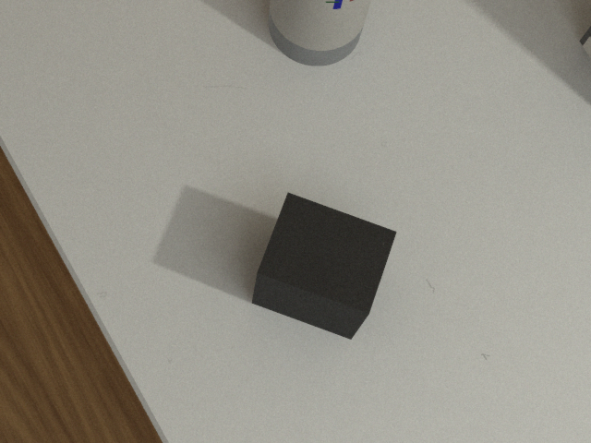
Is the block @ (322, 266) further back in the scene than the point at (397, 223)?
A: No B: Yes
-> A
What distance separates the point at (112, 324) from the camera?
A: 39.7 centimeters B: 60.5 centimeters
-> A
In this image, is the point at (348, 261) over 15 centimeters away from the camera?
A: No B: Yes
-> B
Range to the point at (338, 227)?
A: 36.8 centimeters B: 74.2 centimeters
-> A
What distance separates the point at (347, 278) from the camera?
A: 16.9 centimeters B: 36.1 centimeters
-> B
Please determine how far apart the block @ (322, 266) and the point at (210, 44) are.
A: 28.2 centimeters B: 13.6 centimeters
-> B
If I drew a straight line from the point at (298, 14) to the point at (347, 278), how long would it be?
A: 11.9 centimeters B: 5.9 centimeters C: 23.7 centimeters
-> A
